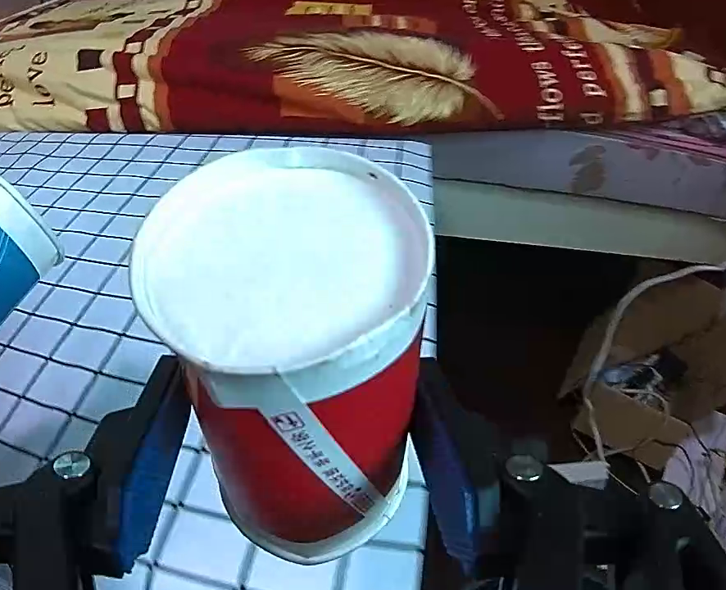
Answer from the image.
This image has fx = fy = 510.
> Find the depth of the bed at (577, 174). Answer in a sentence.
The depth of the bed at (577, 174) is 67.2 cm.
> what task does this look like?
picking up or placing a cup
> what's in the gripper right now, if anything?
a red and white paper cup
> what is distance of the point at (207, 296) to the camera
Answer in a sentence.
Along the camera's viewing axis, the point at (207, 296) is 7.5 cm out.
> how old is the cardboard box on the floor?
can't tell from the photo
